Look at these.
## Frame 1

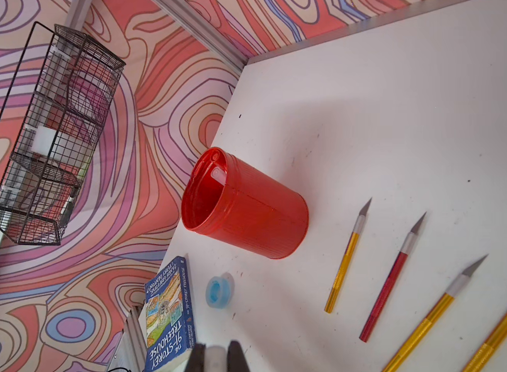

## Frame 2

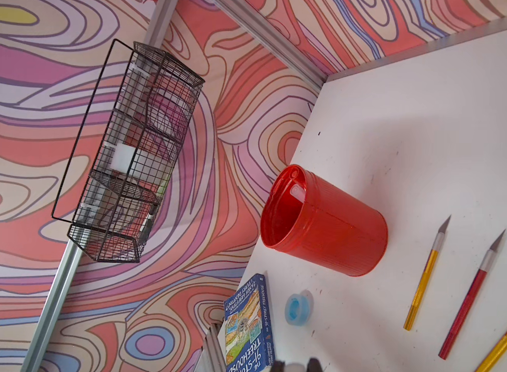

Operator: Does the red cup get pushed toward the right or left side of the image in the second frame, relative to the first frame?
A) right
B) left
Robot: A
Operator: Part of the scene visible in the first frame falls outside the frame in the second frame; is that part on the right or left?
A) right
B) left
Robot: A
